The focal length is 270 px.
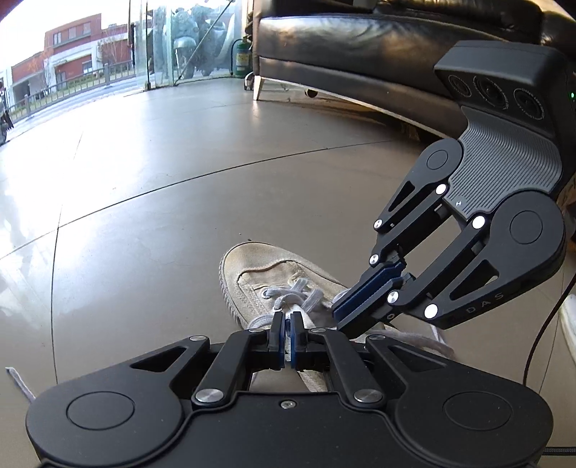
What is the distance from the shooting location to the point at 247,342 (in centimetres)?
9.3

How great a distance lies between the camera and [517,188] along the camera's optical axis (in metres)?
0.093

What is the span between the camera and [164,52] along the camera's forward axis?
1.467 m

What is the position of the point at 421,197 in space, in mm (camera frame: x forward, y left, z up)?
(152, -81, 33)

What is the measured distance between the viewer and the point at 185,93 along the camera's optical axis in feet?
3.953

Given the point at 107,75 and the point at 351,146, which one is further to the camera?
the point at 107,75

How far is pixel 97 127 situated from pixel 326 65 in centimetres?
88.1

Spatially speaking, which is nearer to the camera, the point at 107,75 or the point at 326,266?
the point at 326,266

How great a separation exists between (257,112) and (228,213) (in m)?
0.620

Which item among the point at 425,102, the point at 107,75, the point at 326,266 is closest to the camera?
the point at 326,266

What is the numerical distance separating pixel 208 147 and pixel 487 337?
61.6cm

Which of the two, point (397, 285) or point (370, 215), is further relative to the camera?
point (370, 215)

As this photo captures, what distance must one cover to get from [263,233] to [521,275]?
0.975ft

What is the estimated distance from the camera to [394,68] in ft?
1.625

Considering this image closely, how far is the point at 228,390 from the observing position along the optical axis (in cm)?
6.0

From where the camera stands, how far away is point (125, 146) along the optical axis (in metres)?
0.589

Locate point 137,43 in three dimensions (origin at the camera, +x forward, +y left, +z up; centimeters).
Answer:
(141.0, 121.3, 165.2)

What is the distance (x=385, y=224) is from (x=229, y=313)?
165mm

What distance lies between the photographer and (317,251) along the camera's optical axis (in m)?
0.325

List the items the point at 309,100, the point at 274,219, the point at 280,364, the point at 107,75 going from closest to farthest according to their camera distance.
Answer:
the point at 280,364
the point at 274,219
the point at 309,100
the point at 107,75

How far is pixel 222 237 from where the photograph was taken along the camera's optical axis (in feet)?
1.095

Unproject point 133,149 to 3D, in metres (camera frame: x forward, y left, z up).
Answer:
(0.570, 0.399, 0.260)
